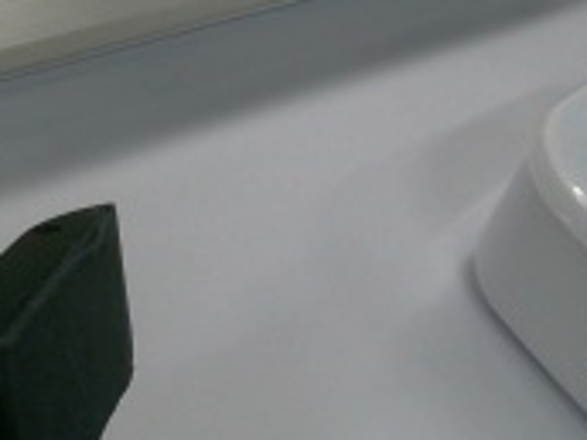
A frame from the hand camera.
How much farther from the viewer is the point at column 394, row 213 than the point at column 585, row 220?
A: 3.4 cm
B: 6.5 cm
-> B: 6.5 cm
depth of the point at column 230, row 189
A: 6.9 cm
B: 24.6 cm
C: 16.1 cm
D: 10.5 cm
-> B: 24.6 cm
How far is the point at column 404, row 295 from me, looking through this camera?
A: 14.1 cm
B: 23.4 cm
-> B: 23.4 cm
